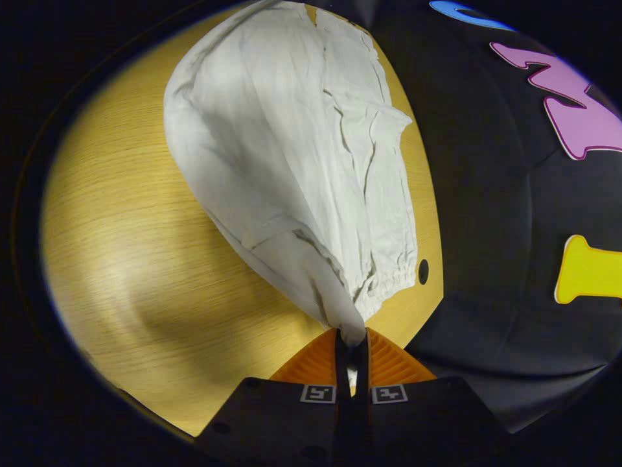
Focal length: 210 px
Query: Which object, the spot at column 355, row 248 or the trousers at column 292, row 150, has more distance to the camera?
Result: spot at column 355, row 248
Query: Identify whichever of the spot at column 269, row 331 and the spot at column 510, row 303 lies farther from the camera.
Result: spot at column 510, row 303
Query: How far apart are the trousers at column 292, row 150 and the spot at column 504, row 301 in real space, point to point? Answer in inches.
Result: 23.4
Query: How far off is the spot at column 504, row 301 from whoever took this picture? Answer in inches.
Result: 12.8
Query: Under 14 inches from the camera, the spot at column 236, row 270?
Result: yes
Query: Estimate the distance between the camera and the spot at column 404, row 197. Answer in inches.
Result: 12.4
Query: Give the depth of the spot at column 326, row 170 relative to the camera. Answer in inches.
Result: 7.9
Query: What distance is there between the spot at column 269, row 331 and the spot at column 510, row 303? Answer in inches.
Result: 22.0
